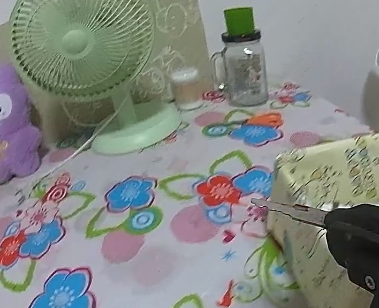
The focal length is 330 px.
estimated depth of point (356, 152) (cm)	28
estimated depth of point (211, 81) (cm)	73
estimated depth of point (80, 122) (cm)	68
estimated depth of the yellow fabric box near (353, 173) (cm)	29
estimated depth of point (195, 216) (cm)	38
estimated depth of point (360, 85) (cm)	83
